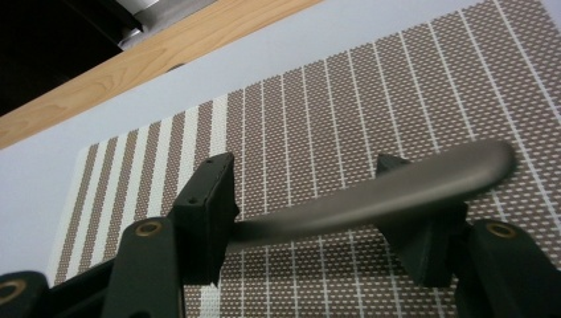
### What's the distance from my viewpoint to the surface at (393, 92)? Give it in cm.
13.6cm or so.

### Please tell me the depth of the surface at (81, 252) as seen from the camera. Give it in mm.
I'd say 193mm.

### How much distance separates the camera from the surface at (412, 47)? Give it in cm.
Roughly 14.1cm.

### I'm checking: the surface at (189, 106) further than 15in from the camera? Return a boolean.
false

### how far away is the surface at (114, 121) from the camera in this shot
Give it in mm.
I'd say 238mm.

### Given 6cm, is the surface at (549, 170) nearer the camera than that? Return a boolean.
false

